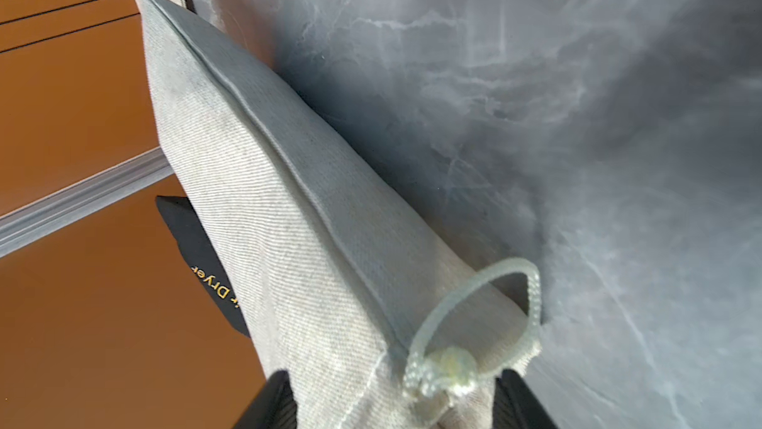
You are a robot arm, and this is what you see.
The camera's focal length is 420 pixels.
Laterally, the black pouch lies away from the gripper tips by 232 mm to the left.
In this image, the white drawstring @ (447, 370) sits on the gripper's right.
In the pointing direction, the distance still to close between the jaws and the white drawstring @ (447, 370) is 16 mm.
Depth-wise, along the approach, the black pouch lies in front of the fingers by 306 mm.
